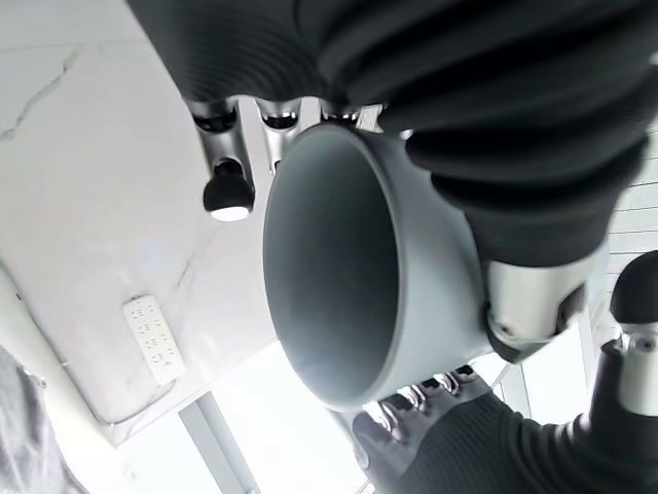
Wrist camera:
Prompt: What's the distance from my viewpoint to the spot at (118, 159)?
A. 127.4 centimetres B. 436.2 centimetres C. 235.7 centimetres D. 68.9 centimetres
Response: D. 68.9 centimetres

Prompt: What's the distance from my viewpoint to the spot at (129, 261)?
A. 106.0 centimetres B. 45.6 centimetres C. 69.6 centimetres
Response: C. 69.6 centimetres

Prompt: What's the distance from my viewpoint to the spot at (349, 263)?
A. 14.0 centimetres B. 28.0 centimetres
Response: A. 14.0 centimetres

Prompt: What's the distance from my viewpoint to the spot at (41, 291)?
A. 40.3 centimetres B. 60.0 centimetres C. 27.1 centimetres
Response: B. 60.0 centimetres

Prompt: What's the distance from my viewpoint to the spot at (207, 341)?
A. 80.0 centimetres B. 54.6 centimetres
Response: A. 80.0 centimetres

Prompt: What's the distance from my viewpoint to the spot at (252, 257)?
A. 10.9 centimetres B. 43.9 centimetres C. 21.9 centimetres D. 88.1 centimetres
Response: D. 88.1 centimetres

